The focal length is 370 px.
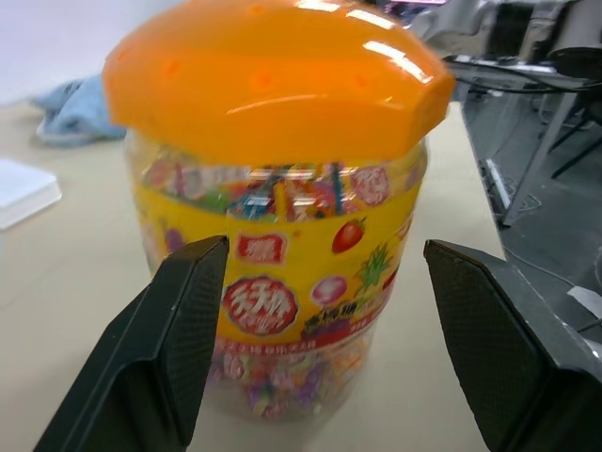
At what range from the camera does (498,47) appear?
0.339 meters

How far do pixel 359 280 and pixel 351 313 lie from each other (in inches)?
0.63

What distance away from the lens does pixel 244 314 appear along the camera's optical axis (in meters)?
0.127

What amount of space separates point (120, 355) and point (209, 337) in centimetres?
2.8

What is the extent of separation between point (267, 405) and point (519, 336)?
5.92 inches

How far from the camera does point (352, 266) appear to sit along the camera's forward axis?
124mm

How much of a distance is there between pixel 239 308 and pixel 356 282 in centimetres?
4.1

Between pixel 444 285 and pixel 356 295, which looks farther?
pixel 356 295

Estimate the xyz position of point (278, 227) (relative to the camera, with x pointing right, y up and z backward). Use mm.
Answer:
(-6, 0, -109)

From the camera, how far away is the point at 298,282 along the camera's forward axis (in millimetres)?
121

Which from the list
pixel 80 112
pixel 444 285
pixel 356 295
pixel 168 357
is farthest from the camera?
pixel 80 112

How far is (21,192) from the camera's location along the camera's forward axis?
34.7 cm

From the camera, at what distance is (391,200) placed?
11.8 cm

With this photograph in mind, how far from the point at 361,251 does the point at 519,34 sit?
0.325 m

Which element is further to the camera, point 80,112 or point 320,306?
point 80,112

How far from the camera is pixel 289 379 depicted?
0.162 m

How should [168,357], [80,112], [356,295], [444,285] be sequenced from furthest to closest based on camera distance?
1. [80,112]
2. [356,295]
3. [444,285]
4. [168,357]

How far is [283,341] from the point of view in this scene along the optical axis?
135mm

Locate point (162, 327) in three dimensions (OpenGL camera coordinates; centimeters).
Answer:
(-2.3, -1.7, -6.1)

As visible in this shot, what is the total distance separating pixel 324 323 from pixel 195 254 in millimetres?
68

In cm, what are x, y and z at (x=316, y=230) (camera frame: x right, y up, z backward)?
(0.5, -0.1, -11.1)

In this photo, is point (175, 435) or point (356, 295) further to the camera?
point (356, 295)

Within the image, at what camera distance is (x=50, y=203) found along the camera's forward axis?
368 millimetres
